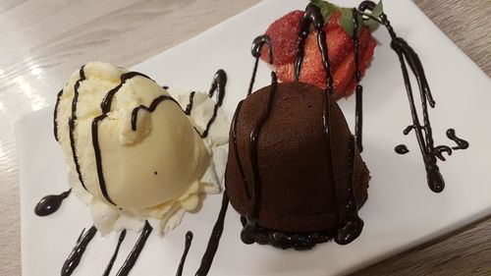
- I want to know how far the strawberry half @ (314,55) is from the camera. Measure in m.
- 0.364 m.
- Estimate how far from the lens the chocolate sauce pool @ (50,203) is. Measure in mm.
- 363 mm.
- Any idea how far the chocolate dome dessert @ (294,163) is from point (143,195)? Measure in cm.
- 7.2 cm.
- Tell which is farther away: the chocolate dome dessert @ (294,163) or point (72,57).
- Point (72,57).
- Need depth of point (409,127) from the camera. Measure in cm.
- 33.9 cm.
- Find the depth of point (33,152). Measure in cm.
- 38.3 cm.
